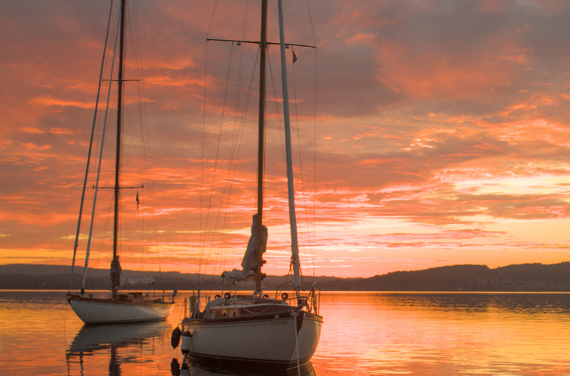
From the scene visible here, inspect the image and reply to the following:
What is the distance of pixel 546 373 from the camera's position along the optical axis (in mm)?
28100

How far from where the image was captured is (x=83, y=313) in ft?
202

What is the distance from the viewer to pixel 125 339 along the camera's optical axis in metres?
51.8

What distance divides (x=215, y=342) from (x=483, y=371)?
11520 millimetres

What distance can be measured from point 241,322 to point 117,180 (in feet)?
124

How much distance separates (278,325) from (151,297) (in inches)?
2008

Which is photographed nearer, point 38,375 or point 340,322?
point 38,375

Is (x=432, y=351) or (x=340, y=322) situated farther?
(x=340, y=322)

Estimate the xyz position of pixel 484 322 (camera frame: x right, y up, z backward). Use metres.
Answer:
(19.34, -13.08, -66.59)

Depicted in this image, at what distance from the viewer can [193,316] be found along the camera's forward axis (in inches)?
1369

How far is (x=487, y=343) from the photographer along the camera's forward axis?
43675 mm

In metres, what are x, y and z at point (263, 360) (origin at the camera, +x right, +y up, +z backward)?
(-0.79, -7.06, -29.38)

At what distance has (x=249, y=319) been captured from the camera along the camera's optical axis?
28617 millimetres

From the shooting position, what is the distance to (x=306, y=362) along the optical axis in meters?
29.9

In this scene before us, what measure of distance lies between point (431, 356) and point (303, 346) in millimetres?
11242

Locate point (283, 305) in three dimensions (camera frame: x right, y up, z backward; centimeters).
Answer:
(3, -450, -2730)

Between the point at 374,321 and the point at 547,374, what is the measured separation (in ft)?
159

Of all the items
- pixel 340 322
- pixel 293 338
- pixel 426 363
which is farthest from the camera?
pixel 340 322

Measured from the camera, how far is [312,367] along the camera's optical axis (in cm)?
3267

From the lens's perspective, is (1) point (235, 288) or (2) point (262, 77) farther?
(1) point (235, 288)

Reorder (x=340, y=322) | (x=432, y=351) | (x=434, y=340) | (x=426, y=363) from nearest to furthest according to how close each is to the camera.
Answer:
(x=426, y=363) < (x=432, y=351) < (x=434, y=340) < (x=340, y=322)

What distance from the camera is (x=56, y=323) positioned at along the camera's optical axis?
67731 mm

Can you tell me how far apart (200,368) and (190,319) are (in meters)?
2.65
